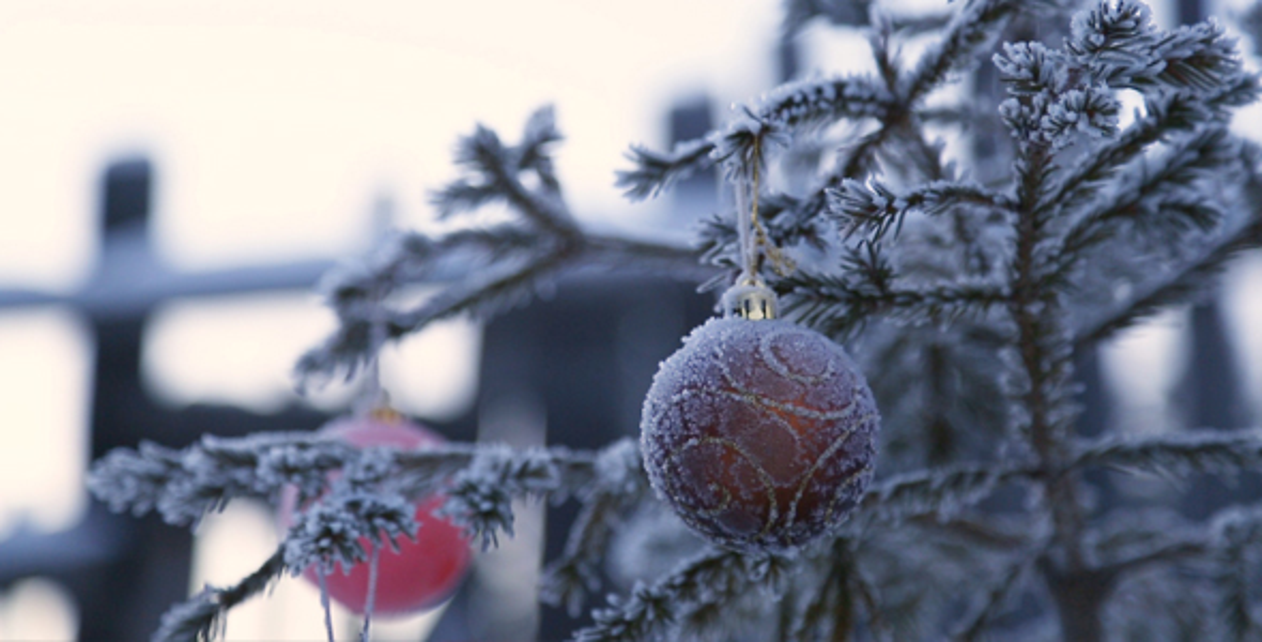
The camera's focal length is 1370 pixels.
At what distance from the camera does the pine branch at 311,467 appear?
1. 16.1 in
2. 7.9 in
1. 16.1 in
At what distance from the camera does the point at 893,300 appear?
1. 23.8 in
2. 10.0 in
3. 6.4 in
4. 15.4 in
4. 15.4 in
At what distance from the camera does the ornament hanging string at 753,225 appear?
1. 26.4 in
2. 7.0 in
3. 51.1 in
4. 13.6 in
4. 13.6 in
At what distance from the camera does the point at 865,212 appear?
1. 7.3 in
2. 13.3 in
2. 13.3 in
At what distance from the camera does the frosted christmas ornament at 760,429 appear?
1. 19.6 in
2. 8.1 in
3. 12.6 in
3. 12.6 in
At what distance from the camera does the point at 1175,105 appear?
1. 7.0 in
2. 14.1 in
2. 14.1 in
